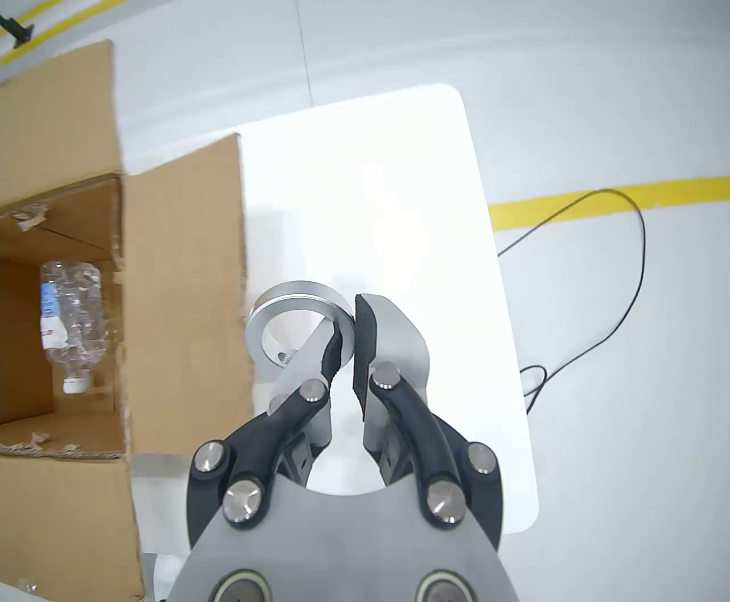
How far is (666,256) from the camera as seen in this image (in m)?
0.901

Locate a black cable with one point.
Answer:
(643, 252)

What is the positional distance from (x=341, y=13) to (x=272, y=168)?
4.215 ft

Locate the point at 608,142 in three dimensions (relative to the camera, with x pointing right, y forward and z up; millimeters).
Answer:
(915, 957, 574)

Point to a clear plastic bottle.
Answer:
(69,320)

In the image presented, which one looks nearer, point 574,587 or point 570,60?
point 574,587

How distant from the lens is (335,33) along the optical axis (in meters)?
1.102

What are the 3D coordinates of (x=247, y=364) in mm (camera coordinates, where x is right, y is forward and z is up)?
(-77, 184, -46)

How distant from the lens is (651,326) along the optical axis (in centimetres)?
87.7

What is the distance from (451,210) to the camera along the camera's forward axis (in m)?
0.358

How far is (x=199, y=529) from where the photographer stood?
57mm

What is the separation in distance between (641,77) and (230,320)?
1.738 m

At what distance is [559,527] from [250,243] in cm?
118.3

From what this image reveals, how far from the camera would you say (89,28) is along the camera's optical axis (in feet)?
3.951

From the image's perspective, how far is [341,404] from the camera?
1.129 ft

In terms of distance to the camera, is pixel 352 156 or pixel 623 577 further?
pixel 623 577

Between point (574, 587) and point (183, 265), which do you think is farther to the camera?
point (574, 587)

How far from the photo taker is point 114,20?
1206 millimetres

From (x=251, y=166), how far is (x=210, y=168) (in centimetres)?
21.8
